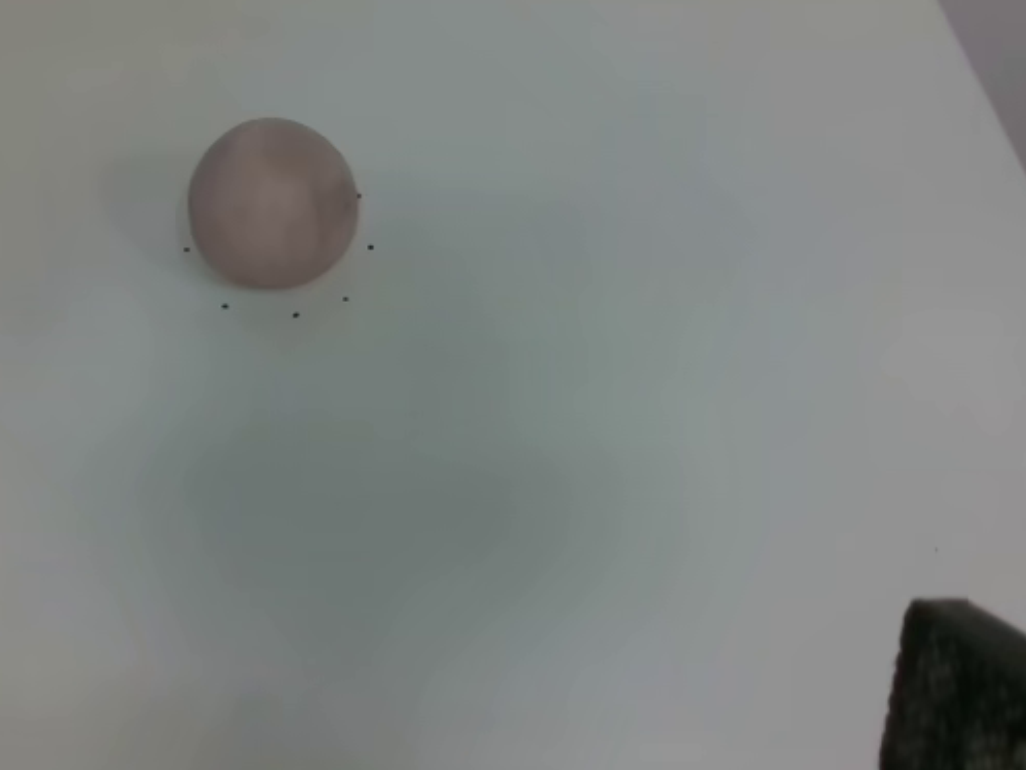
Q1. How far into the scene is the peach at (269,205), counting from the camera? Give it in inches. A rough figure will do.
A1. 17

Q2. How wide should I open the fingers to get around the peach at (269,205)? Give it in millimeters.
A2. 63

